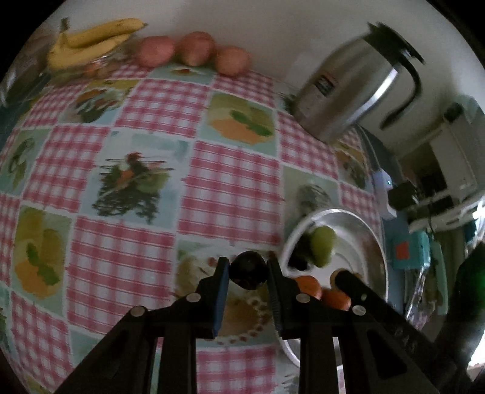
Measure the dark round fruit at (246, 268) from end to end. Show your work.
Actual span ≈ 2.6 cm
Opposite edges: (235, 257), (262, 284)
Span in pixels = √((262 − 235)² + (284 − 257)²) = 38 px
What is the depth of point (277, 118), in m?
0.293
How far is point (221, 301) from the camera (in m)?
0.085
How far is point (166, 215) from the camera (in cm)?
18.4
